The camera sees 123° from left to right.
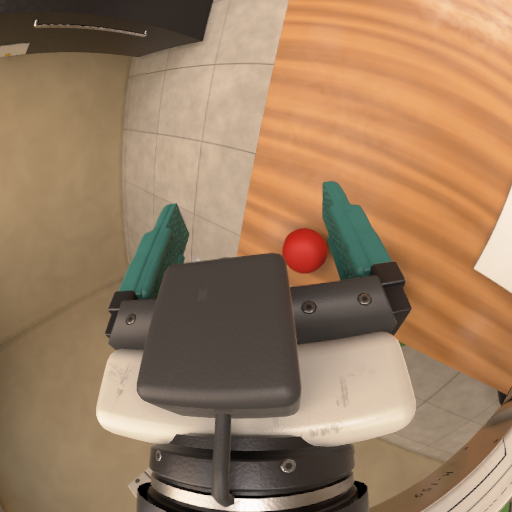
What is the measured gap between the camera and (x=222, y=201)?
1.70 meters

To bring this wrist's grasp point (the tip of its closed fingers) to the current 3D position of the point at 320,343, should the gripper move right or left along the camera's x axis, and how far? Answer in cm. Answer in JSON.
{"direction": "right", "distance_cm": 2.1}

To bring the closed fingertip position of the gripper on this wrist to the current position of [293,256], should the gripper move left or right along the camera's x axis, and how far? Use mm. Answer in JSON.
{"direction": "right", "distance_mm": 68}

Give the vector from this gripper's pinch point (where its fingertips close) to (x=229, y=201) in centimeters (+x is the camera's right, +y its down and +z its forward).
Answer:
(-18.6, -35.8, 151.2)

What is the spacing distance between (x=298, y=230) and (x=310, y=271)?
7.6 centimetres

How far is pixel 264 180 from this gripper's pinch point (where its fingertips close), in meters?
0.32

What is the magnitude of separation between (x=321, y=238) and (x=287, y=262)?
75 mm

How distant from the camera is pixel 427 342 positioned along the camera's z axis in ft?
1.23

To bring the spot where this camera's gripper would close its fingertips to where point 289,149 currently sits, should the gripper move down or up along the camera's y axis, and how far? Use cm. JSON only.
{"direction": "up", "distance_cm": 16.4}

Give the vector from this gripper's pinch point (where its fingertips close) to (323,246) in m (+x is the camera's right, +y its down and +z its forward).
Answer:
(0.121, 0.015, 0.248)

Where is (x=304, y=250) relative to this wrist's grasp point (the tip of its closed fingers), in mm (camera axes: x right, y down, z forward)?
(85, 22, 238)

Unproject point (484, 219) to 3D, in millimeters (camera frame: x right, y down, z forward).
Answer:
(366, -59, 254)

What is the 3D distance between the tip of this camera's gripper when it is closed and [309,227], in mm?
306

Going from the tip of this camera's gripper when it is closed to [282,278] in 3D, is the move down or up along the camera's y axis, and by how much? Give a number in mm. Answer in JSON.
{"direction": "down", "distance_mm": 36}

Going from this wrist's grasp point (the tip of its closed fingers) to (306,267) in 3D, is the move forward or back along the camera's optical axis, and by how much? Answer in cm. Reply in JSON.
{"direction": "forward", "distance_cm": 25.2}

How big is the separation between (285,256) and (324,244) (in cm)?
7.2

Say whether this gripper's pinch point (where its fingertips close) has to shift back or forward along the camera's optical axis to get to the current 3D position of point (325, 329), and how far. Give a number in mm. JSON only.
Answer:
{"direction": "back", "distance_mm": 92}

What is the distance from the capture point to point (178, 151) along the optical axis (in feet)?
5.78

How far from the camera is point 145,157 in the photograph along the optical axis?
202.5 cm

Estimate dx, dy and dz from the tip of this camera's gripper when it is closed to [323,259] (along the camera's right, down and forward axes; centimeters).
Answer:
(12.2, 3.8, 25.4)
